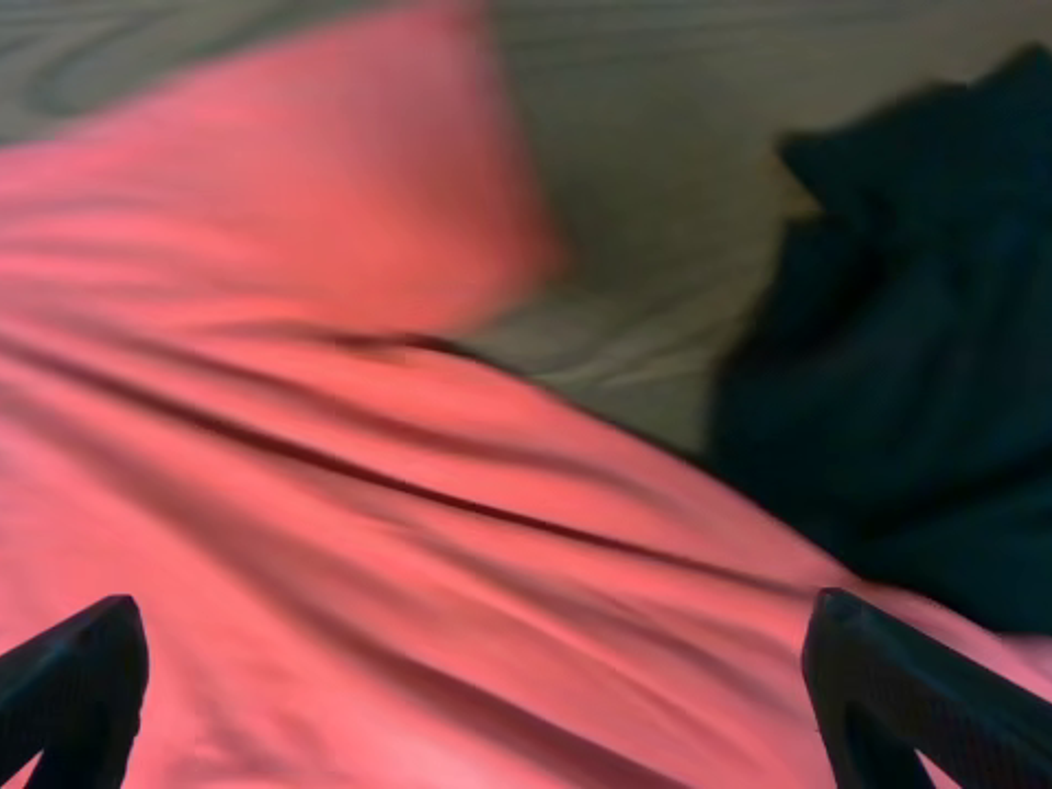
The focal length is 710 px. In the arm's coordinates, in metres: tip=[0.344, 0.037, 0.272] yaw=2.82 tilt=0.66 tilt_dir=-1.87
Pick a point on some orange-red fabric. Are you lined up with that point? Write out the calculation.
Orange-red fabric: at (132, 406)
Going straight down, the gripper lands at: (481, 583)
Gap right in the image ≈ -0.191 m
Gap up in the image ≈ 0.092 m
Image right, in the arm's axes = (cos(yaw), sin(yaw)) = (cos(2.82), sin(2.82)) = (-0.949, 0.316)
Image up, in the arm's axes = (-sin(yaw), cos(yaw)) = (-0.316, -0.949)
Move = gap right × image right + gap up × image up = -0.191 × (-0.949, 0.316) + 0.092 × (-0.316, -0.949) = (0.152, -0.148) m
Target = tip + move = (0.344, 0.037) + (0.152, -0.148) = (0.496, -0.111) m
Distance to move = √(0.152² + (-0.148)²) = 0.212 m
Lined up (within 0.02 m)? 0.212 ≥ 0.02, so no
